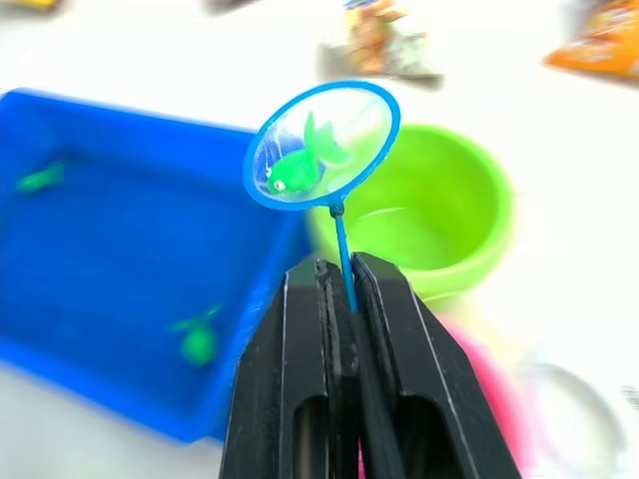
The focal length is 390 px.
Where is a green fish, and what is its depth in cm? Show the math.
Pixel: (294, 174)
Opposite edges: (286, 191), (332, 131)
Apparent size = √((332 − 286)² + (191 − 131)²) = 76 px
Physical size ≈ 3.4 cm
Depth = focal length × physical size ÷ apparent size = 390 × 3.4 ÷ 76 = 17.4 cm
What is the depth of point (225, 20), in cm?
51.8
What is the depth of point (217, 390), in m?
0.189
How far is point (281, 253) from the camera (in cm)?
22.4
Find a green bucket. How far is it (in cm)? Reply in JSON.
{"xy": [426, 207], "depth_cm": 27.4}
